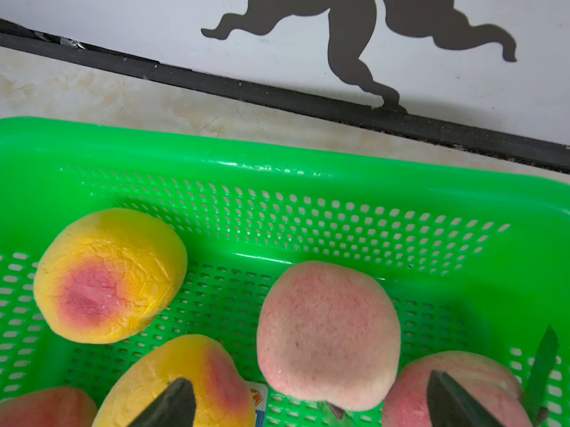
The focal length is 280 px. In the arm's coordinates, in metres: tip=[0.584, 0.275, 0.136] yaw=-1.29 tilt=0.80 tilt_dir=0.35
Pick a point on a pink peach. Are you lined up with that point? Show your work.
Pink peach: at (327, 336)
Spot straight below the gripper: (318, 377)
Offset right in the image ~ 0.005 m
Offset up in the image ~ 0.017 m
Image right, in the arm's axes = (cos(yaw), sin(yaw)) = (cos(-1.29), sin(-1.29)) = (0.277, -0.961)
Image up, in the arm's axes = (-sin(yaw), cos(yaw)) = (0.961, 0.277)
Move = offset right * image right + offset up * image up = 0.005 * (0.277, -0.961) + 0.017 * (0.961, 0.277) = (0.018, 0.000) m
Goal = tip + move = (0.584, 0.275) + (0.018, 0.000) = (0.602, 0.275) m
Distance to move = sqrt(0.018**2 + 0.000**2) = 0.018 m
Lined up (within 0.02 m)? 0.018 < 0.02, so yes
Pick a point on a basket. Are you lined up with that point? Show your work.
Basket: at (265, 161)
Spot straight below the gripper: (318, 377)
Offset right in the image ~ -0.022 m
Offset up in the image ~ 0.089 m
Image right, in the arm's axes = (cos(yaw), sin(yaw)) = (cos(-1.29), sin(-1.29)) = (0.277, -0.961)
Image up, in the arm's axes = (-sin(yaw), cos(yaw)) = (0.961, 0.277)
Move = offset right * image right + offset up * image up = -0.022 * (0.277, -0.961) + 0.089 * (0.961, 0.277) = (0.079, 0.046) m
Goal = tip + move = (0.584, 0.275) + (0.079, 0.046) = (0.663, 0.321) m
Distance to move = sqrt(0.079**2 + 0.046**2) = 0.091 m
Lined up (within 0.02 m)? 0.091 >= 0.02, so no
